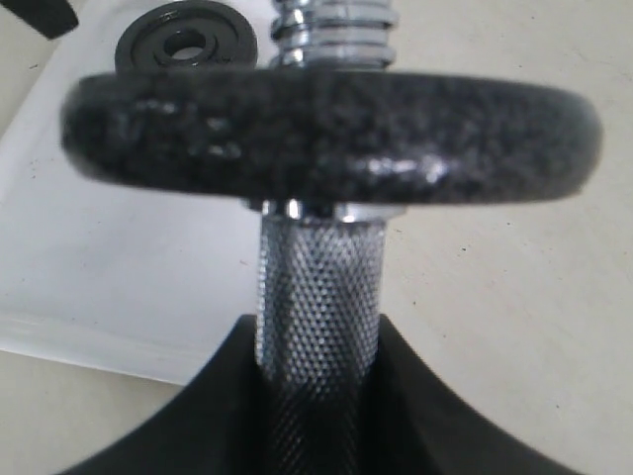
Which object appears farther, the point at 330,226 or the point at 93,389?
the point at 93,389

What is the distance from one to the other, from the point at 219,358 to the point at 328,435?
0.023 meters

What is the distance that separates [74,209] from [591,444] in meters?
0.286

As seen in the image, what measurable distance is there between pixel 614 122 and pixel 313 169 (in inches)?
12.40

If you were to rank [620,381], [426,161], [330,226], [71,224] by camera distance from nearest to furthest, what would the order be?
[426,161]
[330,226]
[620,381]
[71,224]

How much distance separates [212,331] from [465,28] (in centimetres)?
26.8

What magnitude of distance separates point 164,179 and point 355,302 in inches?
1.52

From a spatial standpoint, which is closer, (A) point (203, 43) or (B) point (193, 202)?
(B) point (193, 202)

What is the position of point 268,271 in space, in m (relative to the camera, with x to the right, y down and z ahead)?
(-0.008, 0.010, 0.084)

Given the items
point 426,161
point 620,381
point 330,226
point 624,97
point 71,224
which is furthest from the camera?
point 624,97

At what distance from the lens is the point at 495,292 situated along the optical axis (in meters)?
0.253

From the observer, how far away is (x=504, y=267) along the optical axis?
26.0 cm

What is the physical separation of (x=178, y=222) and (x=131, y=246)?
28 mm

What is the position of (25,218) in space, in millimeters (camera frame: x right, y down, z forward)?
(-164, 2, 279)

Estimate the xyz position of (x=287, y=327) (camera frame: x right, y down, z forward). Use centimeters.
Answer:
(-0.5, 1.9, 8.2)

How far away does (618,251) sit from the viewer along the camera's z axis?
0.263 metres

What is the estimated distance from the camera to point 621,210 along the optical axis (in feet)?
0.907

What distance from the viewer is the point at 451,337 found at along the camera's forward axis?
241mm

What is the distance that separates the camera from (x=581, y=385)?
0.750 ft

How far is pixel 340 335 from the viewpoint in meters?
0.082

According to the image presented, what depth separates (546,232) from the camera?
27.0cm

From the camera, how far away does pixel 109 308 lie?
0.816 ft

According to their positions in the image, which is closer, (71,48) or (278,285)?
(278,285)
